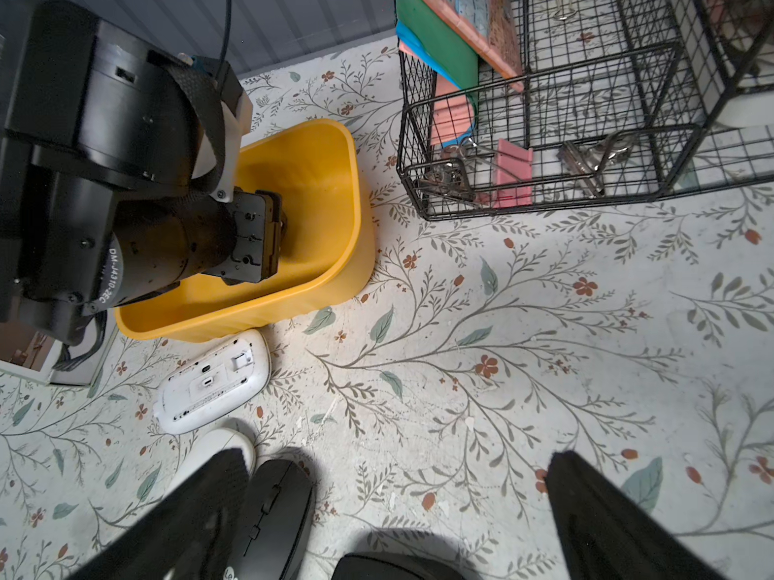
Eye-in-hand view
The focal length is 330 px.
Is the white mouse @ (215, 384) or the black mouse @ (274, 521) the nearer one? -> the black mouse
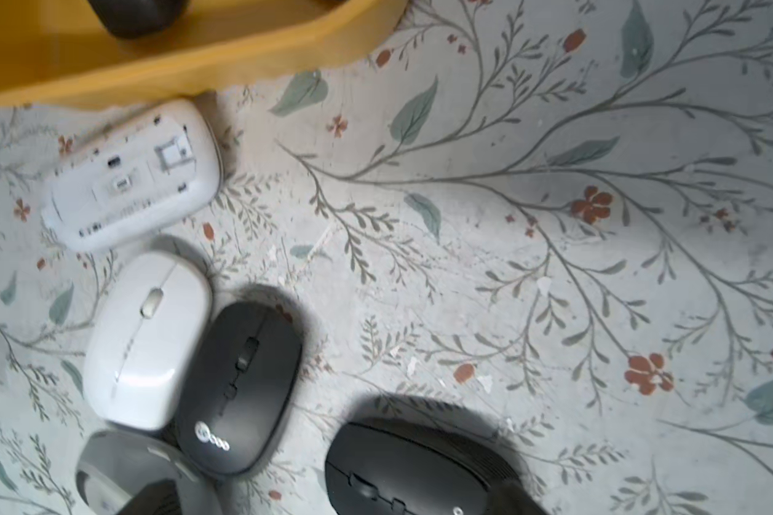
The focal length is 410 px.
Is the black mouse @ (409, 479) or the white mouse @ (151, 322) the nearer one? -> the black mouse
